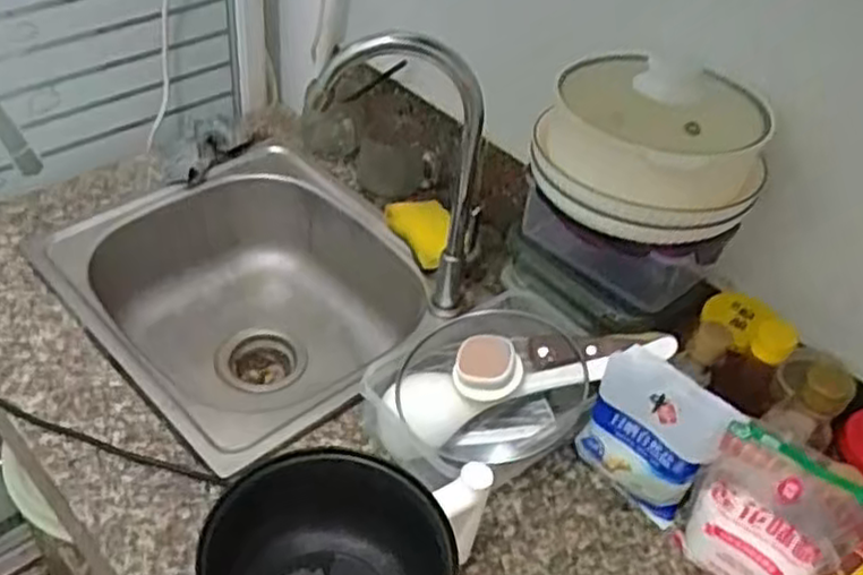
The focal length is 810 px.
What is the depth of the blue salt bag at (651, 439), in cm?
68.9
